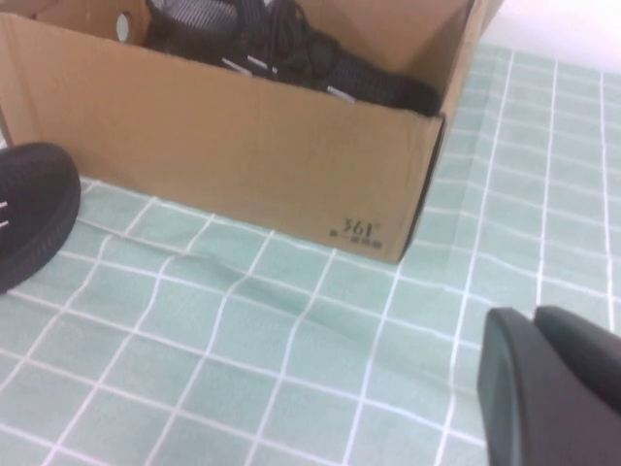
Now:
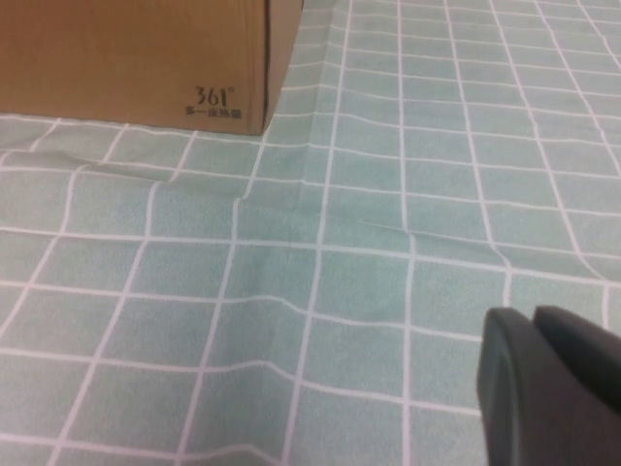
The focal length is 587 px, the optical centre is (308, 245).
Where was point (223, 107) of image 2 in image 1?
[366, 237]
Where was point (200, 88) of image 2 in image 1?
[348, 219]
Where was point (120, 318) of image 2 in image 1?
out of view
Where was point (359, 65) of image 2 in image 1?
[503, 189]
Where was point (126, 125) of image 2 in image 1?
[272, 232]
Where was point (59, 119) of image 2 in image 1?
[213, 216]
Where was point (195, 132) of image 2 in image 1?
[334, 250]
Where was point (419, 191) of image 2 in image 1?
hidden
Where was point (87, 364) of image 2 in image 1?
out of view
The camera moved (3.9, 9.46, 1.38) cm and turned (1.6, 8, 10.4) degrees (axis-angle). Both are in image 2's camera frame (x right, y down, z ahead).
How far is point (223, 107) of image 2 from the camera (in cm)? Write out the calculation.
Same point in image 1: (366, 237)
Lens distortion: small
Without the rotation = (366, 237) rotated by (-1.6, -8, -10.4) degrees = (283, 250)
Parallax in y = 250 - 107 = 143 px
Pixels from centre = 250 - 245 = 5 px
Depth = (focal length · move down - pixels from centre · move ahead) / parallax = (587 · 9.46 - 5 · 1.38) / 143 = (5553.02 - 6.9) / 143 = 5546.12 / 143 = 38.8 cm
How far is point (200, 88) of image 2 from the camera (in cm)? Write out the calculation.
Same point in image 1: (348, 219)
Lens distortion: small
Without the rotation = (348, 219) rotated by (-1.6, -8, -10.4) degrees = (262, 236)
Parallax in y = 236 - 88 = 148 px
Pixels from centre = 236 - 245 = -9 px
Depth = (focal length · move down - pixels from centre · move ahead) / parallax = (587 · 9.46 - (-9) · 1.38) / 148 = (5553.02 - (-12.42)) / 148 = 5565.44 / 148 = 37.6 cm
